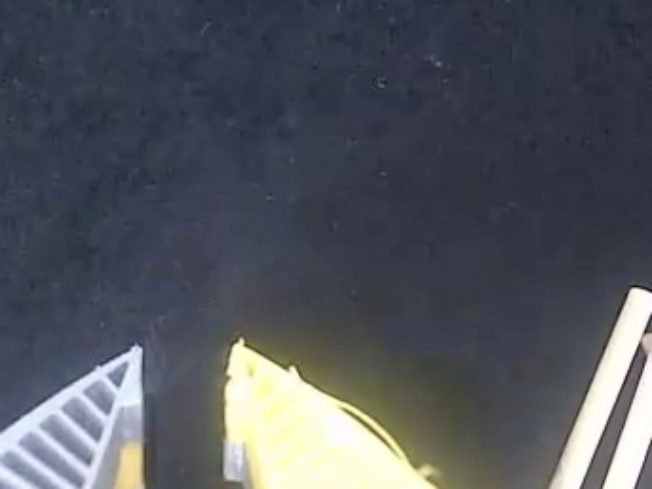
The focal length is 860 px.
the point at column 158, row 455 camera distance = 16.9 cm
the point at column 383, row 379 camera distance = 17.9 cm
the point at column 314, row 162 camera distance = 17.8 cm
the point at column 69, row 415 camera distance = 11.2 cm
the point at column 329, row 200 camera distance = 17.9 cm
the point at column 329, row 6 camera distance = 18.0 cm
